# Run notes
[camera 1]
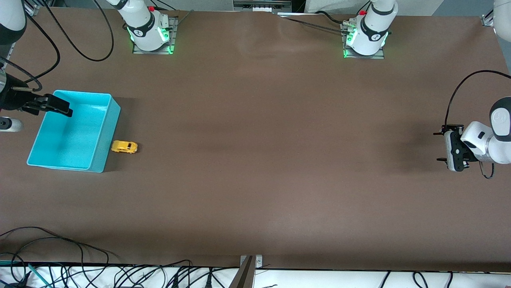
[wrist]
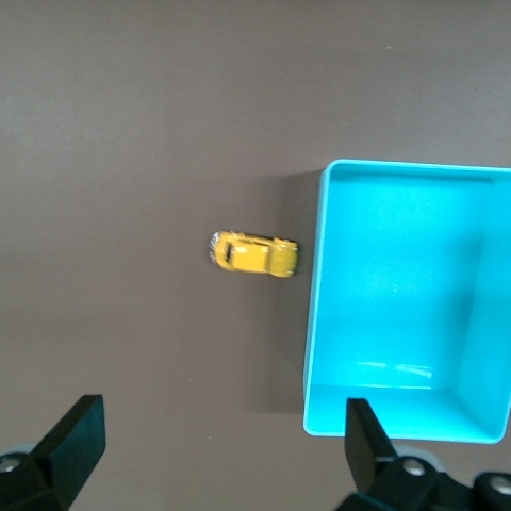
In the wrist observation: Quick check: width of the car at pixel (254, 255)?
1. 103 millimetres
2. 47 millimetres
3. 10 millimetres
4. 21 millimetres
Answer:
2
